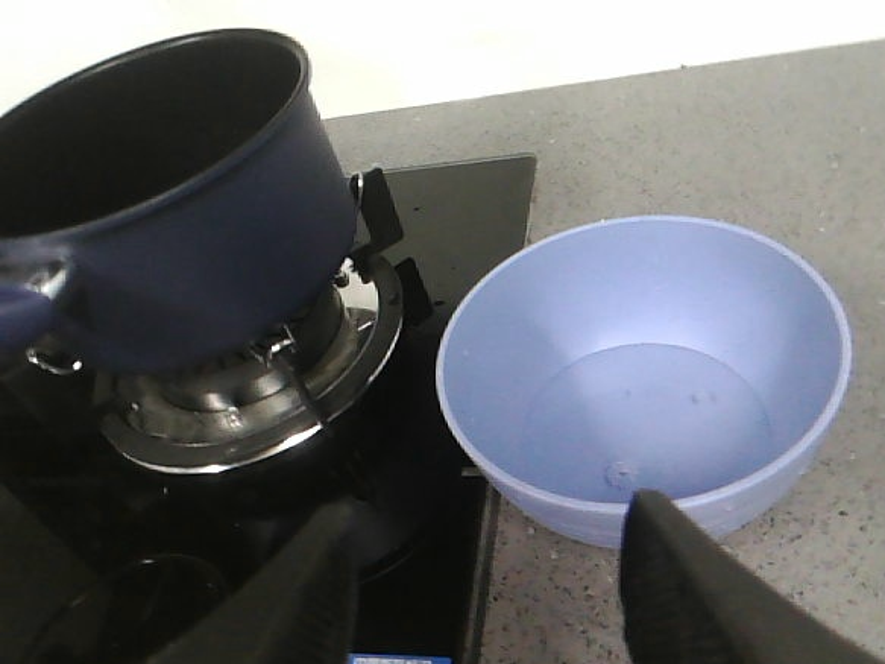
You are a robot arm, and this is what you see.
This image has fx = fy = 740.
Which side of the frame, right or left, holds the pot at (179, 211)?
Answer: Left.
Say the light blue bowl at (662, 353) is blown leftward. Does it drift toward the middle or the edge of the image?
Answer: The middle.
